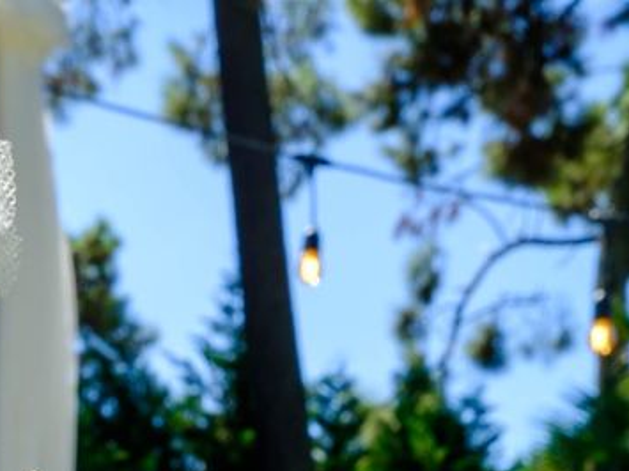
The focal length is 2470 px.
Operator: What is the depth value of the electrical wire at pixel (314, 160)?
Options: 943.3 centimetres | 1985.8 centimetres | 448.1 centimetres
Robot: 448.1 centimetres
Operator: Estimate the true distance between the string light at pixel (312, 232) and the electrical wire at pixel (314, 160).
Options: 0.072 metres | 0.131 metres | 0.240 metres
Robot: 0.240 metres
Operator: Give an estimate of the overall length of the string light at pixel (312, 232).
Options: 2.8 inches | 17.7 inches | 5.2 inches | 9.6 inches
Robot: 9.6 inches
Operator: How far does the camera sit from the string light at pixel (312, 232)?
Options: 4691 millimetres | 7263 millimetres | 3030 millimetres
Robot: 4691 millimetres
